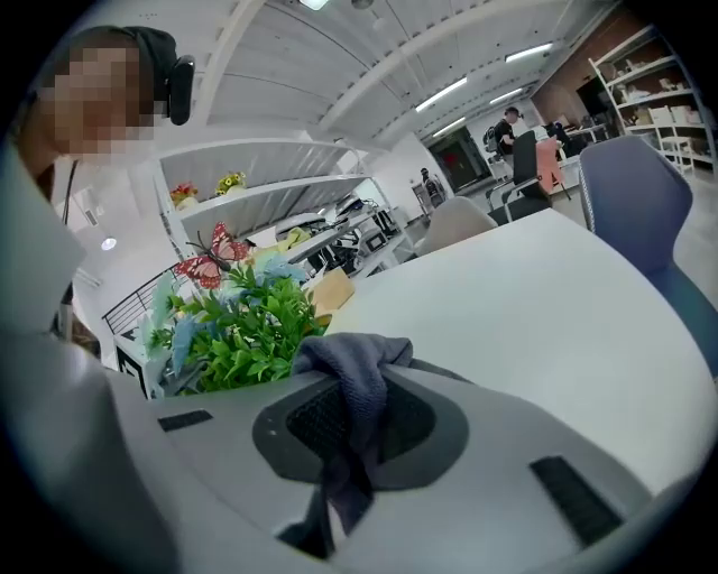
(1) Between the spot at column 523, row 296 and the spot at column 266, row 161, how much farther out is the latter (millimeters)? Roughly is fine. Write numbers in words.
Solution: one thousand millimetres
